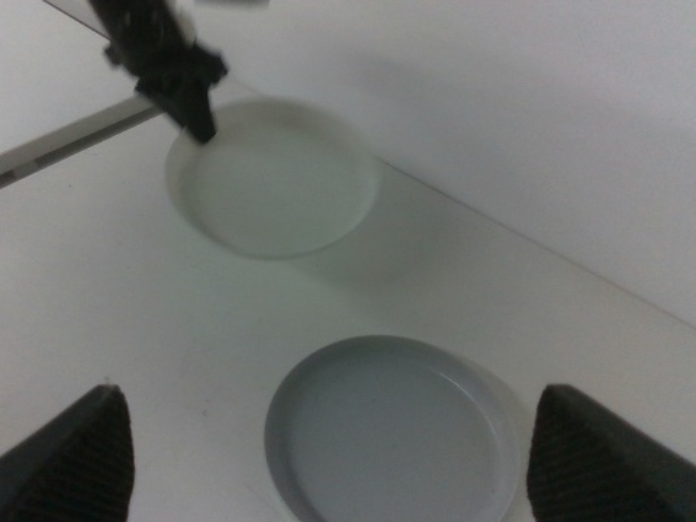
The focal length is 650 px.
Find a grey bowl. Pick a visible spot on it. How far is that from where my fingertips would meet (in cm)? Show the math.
Where the fingertips would meet: pixel (335, 434), depth ~ 11.9 cm
Grey bowl: pixel (393, 427), depth ~ 50.7 cm
Forward = object depth - fingertip depth = 50.7 - 11.9 = 38.8 cm
Right of the fingertips ~ 6.6 cm
Down from the fingertips ~ 9.8 cm
Total distance = sqrt(forward**2 + right**2 + down**2) = sqrt(38.8**2 + 6.6**2 + 9.8**2) = 40.6 cm
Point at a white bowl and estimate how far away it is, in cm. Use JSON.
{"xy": [276, 196], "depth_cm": 57.8}
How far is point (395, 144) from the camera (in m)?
0.739
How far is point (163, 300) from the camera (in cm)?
60.1
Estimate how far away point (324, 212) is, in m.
0.573
